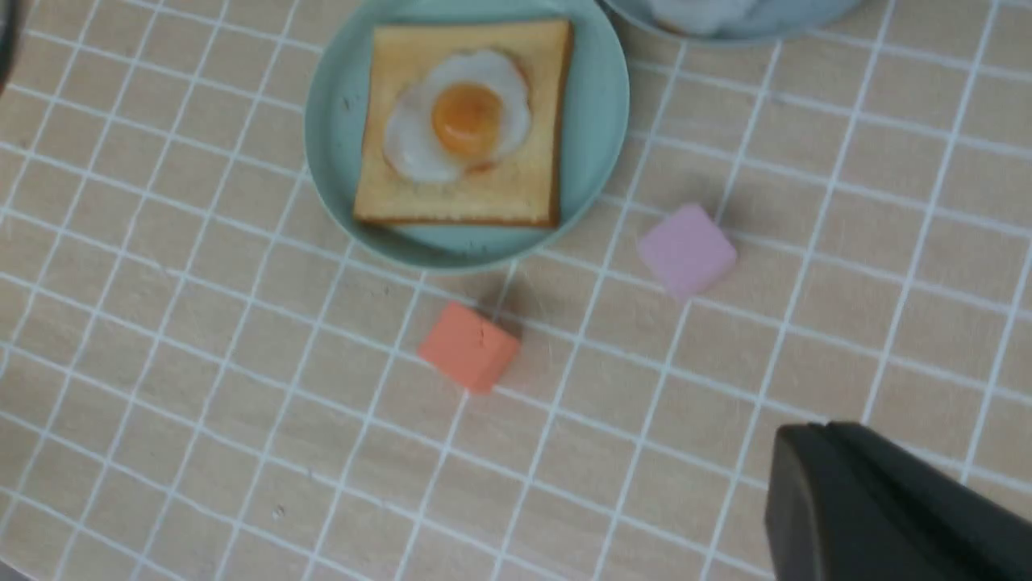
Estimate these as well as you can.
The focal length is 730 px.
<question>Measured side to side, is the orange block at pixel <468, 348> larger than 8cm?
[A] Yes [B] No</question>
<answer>B</answer>
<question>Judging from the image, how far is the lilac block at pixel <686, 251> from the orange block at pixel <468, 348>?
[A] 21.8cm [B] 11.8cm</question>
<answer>B</answer>
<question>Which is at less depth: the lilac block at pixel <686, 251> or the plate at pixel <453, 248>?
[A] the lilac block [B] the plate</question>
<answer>A</answer>
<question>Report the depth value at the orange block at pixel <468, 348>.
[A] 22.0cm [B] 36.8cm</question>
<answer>B</answer>
